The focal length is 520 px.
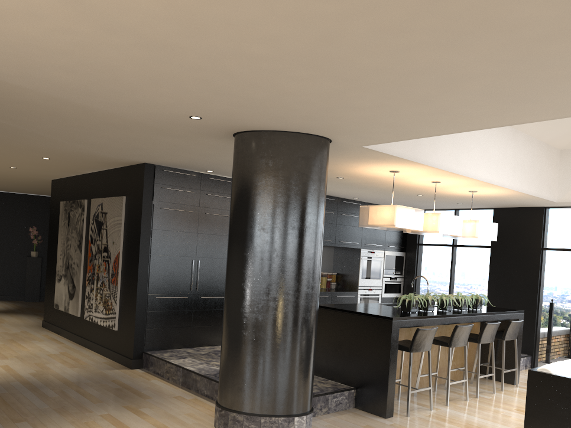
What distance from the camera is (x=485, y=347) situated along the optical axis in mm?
7636

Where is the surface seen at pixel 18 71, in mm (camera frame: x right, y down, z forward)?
(-1750, -926, 3520)

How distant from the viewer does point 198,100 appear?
390 centimetres

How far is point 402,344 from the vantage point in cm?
570

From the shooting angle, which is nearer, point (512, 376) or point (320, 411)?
point (320, 411)

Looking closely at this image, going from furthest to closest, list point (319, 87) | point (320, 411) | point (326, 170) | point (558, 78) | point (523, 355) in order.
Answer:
1. point (523, 355)
2. point (320, 411)
3. point (326, 170)
4. point (319, 87)
5. point (558, 78)

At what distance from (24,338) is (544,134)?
8.54m

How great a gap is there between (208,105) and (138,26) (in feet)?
4.41

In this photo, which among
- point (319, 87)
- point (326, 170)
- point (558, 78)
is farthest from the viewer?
point (326, 170)

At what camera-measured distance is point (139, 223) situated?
6.93 m

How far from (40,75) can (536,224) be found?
26.1ft

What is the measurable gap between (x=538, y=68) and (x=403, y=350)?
11.7 feet

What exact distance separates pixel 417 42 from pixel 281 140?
2.15 m

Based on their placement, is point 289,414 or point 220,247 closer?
point 289,414

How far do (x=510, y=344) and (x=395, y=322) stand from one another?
295 cm

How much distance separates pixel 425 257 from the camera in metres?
10.5

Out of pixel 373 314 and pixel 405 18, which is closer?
pixel 405 18

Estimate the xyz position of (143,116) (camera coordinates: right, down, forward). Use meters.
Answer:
(-1.20, -0.82, 4.49)

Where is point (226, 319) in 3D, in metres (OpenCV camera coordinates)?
(-0.54, 0.96, 4.71)

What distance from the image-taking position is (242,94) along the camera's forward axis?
12.0 feet

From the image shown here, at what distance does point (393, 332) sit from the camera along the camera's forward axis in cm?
538

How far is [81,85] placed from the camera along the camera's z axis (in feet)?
12.2

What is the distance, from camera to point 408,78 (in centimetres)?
314
